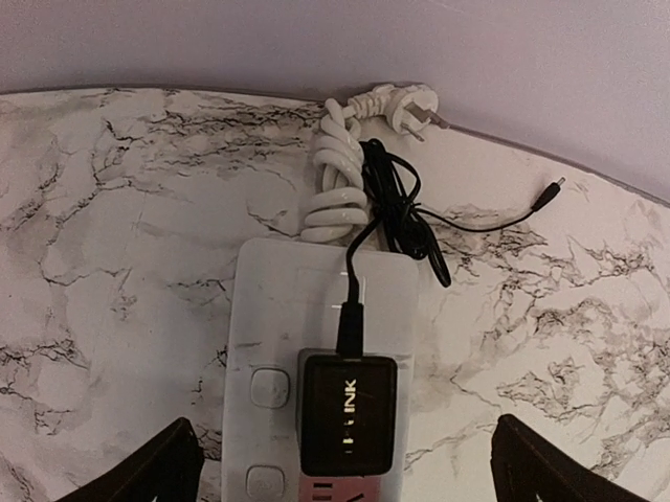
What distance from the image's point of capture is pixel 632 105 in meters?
0.162

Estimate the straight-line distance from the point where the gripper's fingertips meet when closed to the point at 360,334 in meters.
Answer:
0.032

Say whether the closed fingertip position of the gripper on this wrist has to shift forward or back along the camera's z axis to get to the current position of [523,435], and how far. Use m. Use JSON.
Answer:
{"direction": "back", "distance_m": 0.018}

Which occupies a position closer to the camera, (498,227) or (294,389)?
(294,389)

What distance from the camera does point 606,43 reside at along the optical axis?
0.413 ft

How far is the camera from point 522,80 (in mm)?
171

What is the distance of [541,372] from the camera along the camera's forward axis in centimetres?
18.7

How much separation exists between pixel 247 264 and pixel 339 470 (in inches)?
3.50

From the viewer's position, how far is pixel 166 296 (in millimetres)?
161

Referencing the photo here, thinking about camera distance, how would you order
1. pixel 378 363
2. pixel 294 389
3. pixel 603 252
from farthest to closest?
pixel 603 252
pixel 294 389
pixel 378 363

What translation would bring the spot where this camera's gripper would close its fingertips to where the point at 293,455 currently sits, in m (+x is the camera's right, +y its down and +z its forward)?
(-0.020, 0.027, 0.034)

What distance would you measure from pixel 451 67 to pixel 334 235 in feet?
0.382

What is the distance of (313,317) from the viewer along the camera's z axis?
14.0 cm

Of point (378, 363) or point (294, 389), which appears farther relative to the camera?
point (294, 389)

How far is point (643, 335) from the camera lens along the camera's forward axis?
0.210m

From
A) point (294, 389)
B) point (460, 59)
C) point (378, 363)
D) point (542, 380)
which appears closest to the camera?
point (378, 363)

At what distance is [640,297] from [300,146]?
28.4 centimetres

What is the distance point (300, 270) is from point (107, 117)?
161mm

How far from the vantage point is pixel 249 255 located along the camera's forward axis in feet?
0.474

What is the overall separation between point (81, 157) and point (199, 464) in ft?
0.601

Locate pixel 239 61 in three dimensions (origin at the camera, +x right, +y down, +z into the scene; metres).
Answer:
(-0.059, -0.114, 0.177)

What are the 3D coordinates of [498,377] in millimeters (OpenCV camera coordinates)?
(90, 68, 181)

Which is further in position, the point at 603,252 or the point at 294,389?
the point at 603,252

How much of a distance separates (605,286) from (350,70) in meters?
0.230

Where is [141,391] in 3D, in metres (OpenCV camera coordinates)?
(-0.100, 0.067, 0.148)

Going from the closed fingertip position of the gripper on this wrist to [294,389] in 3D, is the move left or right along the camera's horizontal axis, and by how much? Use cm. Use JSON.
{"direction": "left", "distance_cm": 1.9}

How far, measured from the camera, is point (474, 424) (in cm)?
17.3
